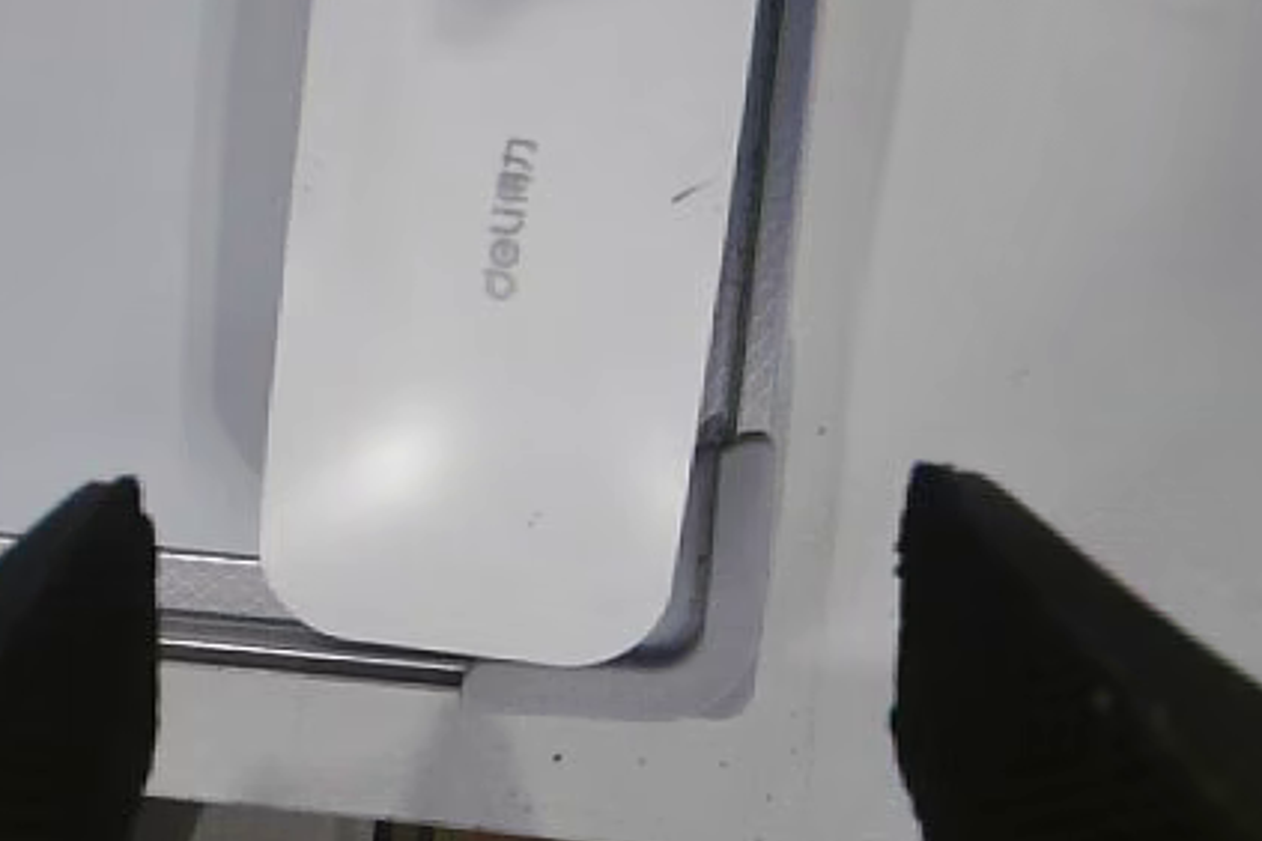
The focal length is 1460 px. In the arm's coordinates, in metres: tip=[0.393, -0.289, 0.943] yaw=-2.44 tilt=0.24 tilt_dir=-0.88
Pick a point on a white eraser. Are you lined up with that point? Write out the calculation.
White eraser: pixel (514, 231)
Spot straight below the gripper: (507, 327)
Gap right in the image ≈ 0.001 m
Gap up in the image ≈ 0.014 m
Image right, in the arm's axes = (cos(yaw), sin(yaw)) = (cos(-2.44), sin(-2.44)) = (-0.764, -0.645)
Image up, in the arm's axes = (-sin(yaw), cos(yaw)) = (0.645, -0.764)
Move = gap right · image right + gap up · image up = 0.001 · (-0.764, -0.645) + 0.014 · (0.645, -0.764) = (0.008, -0.011) m
New position = tip + move = (0.393, -0.289) + (0.008, -0.011) = (0.401, -0.300) m
Length of the move = √(0.008² + (-0.011)²) = 0.014 m
Lined up (within 0.02 m)? 0.014 < 0.02, so yes
